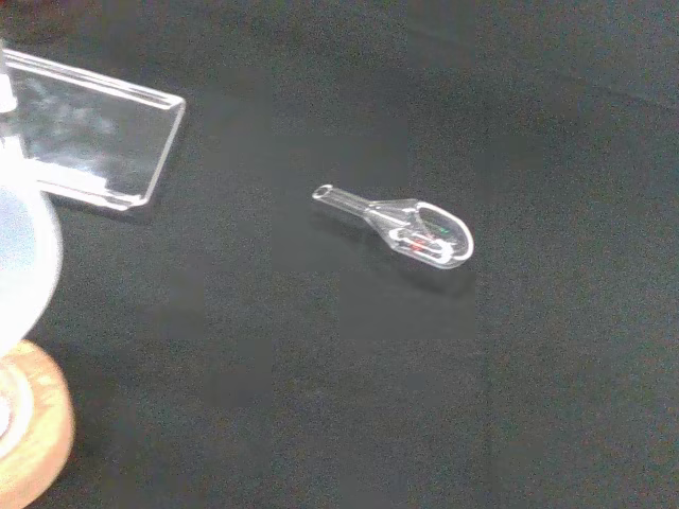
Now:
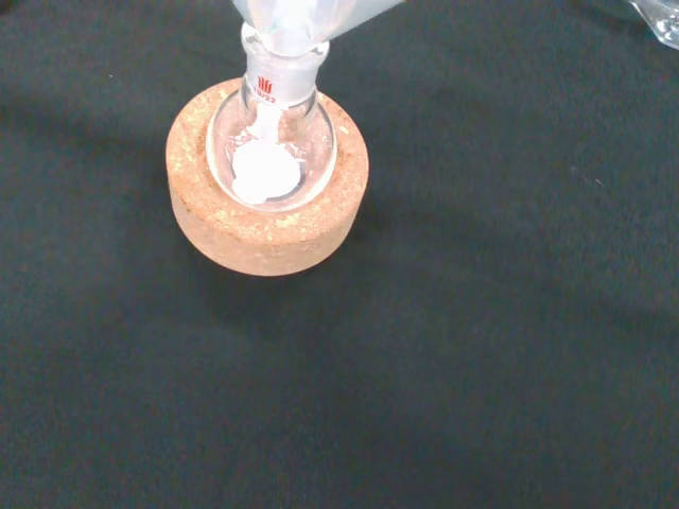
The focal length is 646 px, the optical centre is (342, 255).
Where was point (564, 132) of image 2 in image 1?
[293, 345]
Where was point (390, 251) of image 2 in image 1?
[100, 488]
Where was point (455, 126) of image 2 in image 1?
[187, 348]
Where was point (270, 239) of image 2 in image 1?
out of view
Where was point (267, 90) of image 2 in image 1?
out of view
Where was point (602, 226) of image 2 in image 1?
[316, 438]
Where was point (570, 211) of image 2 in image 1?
[287, 426]
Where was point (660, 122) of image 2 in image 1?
[384, 328]
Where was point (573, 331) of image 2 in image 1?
out of view
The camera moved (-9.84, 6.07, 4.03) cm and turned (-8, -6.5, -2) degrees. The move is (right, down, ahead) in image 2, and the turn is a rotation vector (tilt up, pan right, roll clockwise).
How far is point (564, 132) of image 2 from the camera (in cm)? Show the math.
Match in image 1: (293, 345)
Lens distortion: small
With the camera's turn undone = (293, 345) rotated by (8, 6.5, 2) degrees = (365, 254)
Parallax in x = 365 - 564 = -199 px
Pixels from centre = 365 - 342 = 23 px
Depth = (focal length * move right - pixels from centre * move ahead) / parallax = (646 * (-9.84) - 23 * 4.03) / (-199) = (-6356.64 - 92.69) / (-199) = -6449.33 / (-199) = 32.4 cm
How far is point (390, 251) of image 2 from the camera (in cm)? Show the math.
Match in image 1: (100, 488)
Lens distortion: small
With the camera's turn undone = (100, 488) rotated by (8, 6.5, 2) degrees = (182, 378)
Parallax in x = 182 - 390 = -208 px
Pixels from centre = 182 - 342 = -160 px
Depth = (focal length * move right - pixels from centre * move ahead) / parallax = (646 * (-9.84) - (-160) * 4.03) / (-208) = (-6356.64 - (-644.8)) / (-208) = -5711.84 / (-208) = 27.5 cm
